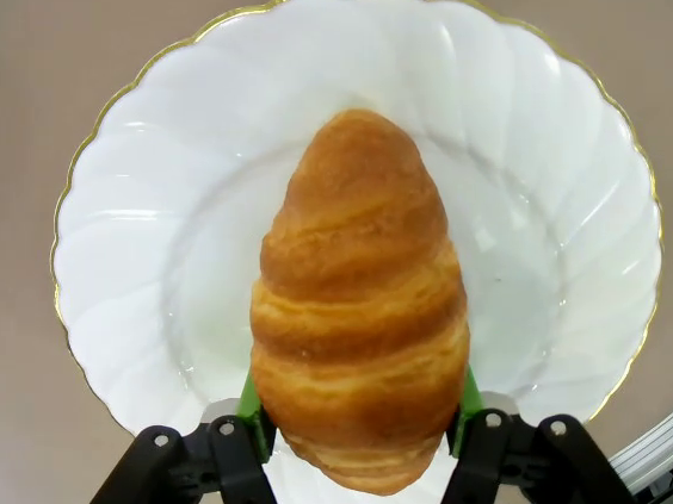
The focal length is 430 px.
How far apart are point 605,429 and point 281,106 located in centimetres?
22.4

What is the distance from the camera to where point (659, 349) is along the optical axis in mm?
161

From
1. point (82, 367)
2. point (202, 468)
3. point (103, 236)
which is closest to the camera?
point (202, 468)

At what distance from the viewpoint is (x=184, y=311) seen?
136 millimetres

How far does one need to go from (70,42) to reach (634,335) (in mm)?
221

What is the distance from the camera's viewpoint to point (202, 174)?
0.371 ft

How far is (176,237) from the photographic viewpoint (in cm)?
12.2

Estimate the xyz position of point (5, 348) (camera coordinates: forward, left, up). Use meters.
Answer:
(0.159, 0.158, -0.046)

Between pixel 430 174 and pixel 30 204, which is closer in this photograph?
pixel 430 174

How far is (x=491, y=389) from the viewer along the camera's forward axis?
0.156 m

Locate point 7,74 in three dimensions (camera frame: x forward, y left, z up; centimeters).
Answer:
(10.5, 11.0, 5.9)

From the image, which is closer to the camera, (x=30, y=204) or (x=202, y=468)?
(x=202, y=468)

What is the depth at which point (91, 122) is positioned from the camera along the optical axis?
115mm

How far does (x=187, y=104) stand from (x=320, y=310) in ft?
0.204

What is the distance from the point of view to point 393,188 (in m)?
0.096

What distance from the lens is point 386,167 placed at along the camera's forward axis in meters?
0.096

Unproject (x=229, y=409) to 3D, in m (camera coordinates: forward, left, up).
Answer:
(0.117, 0.031, -0.046)

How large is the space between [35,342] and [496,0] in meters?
0.218

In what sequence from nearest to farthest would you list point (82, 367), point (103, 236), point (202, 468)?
1. point (202, 468)
2. point (103, 236)
3. point (82, 367)

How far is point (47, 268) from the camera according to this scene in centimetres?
13.9

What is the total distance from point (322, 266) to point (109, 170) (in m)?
0.067

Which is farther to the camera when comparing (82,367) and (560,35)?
(82,367)

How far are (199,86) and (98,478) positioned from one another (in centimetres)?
23.2
